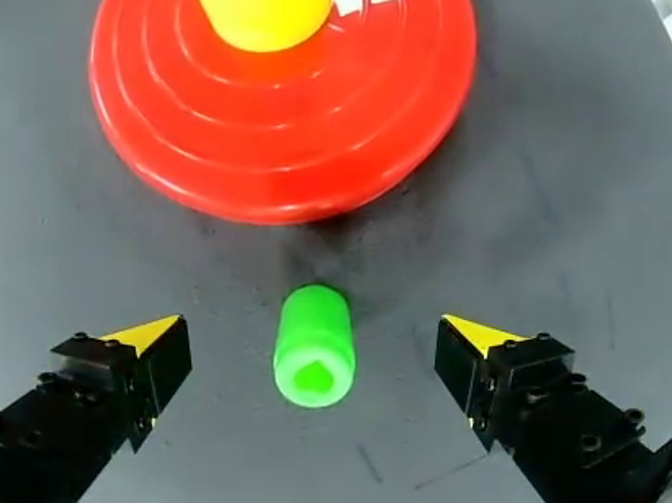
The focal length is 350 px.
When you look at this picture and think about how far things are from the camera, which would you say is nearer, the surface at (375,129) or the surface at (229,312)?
The surface at (375,129)
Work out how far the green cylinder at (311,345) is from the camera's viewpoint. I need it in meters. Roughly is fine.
0.09m
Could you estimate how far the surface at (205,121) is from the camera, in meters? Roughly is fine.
0.11m
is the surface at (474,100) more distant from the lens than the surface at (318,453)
No
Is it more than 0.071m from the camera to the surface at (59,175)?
Yes
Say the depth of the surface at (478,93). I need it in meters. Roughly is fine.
0.13m
